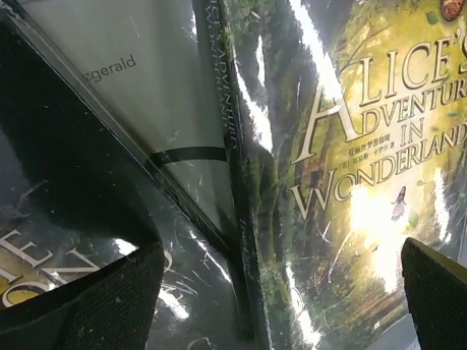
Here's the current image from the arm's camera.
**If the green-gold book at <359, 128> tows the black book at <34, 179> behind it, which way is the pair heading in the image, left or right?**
right

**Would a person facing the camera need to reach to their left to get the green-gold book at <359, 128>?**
yes

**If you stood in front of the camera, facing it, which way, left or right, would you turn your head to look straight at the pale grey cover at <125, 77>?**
right

